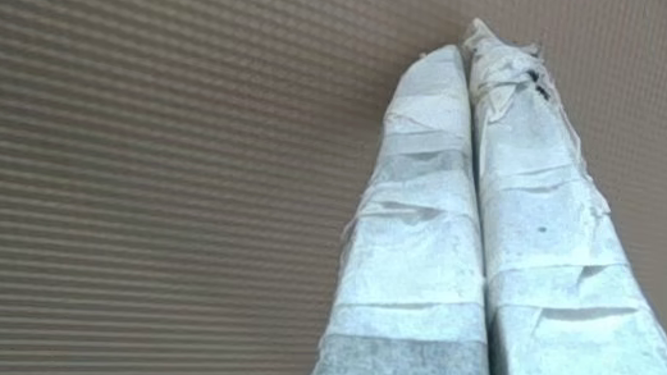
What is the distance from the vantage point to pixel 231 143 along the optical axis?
0.143 meters

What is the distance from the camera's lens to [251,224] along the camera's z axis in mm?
154

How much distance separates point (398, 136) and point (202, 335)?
64 mm

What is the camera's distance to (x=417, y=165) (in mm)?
112

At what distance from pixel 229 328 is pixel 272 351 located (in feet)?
0.042

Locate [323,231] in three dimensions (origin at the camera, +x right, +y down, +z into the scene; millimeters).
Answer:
(-2, 8, 164)

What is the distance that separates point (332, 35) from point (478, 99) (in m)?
0.030

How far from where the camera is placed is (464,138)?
118 mm

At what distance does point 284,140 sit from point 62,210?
3.9 cm

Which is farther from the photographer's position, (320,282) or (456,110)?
(320,282)

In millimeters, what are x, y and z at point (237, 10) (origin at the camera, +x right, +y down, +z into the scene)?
(-15, -28, 132)

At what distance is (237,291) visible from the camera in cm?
16.0

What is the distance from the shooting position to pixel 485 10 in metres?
0.154

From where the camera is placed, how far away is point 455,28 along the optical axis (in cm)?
15.3

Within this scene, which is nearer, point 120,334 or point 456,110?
point 456,110

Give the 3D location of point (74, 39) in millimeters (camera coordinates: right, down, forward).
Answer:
(-37, -22, 121)

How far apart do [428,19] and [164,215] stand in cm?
5.9

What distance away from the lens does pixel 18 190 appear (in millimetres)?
127

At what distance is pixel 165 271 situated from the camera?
14.9 centimetres

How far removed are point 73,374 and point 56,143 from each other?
45 millimetres
